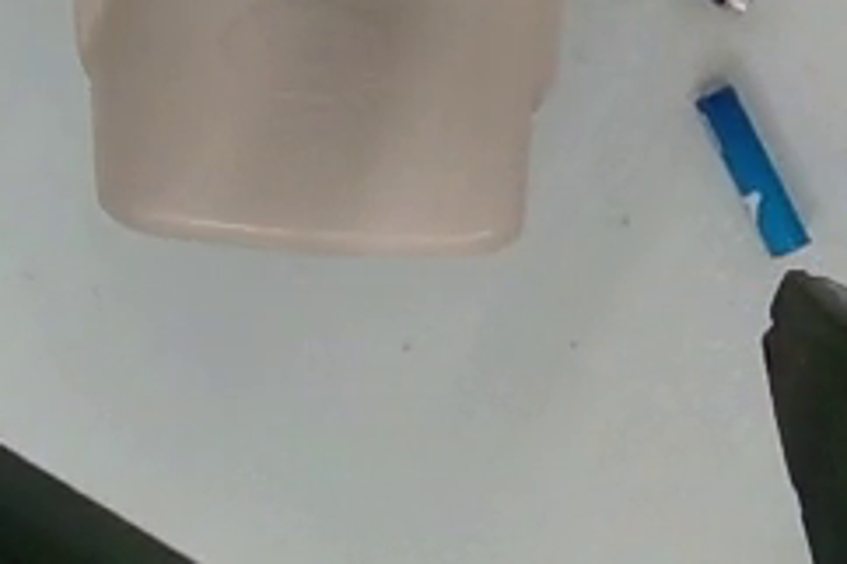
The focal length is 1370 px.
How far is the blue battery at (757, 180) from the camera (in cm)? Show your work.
Actual size: about 4.3 cm
Edge pixels: (712, 89), (792, 249)
Size in the image = sqrt((792 - 712)^2 + (249 - 89)^2) = 179 px
Distance from the camera = focal length * actual size / size in the image = 1370 * 4.3 / 179 = 32.9 cm
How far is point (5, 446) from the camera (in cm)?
36.6
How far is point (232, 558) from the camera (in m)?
0.359
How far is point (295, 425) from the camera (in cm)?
35.5
